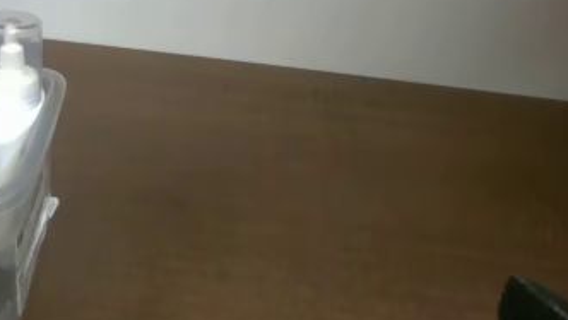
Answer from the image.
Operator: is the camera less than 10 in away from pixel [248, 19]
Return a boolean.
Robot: false
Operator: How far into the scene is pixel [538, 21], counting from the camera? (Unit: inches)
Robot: 25 in
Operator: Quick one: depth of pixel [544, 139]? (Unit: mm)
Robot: 592 mm
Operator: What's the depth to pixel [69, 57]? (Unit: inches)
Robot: 22 in
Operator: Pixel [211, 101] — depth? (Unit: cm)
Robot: 53 cm
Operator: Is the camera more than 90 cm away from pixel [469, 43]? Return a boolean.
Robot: false
